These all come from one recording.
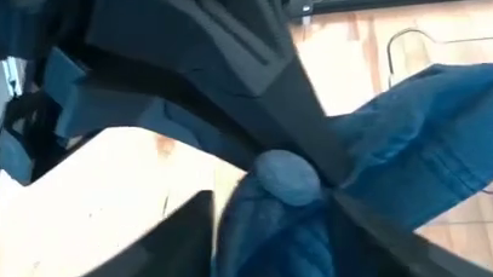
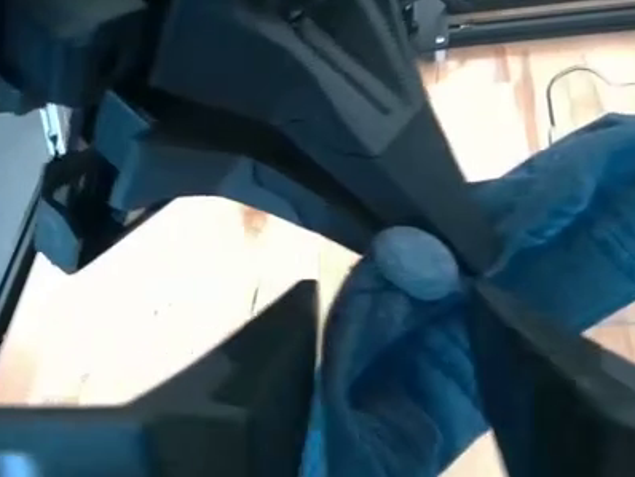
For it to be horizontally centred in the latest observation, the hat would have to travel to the left.
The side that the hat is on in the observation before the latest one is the right.
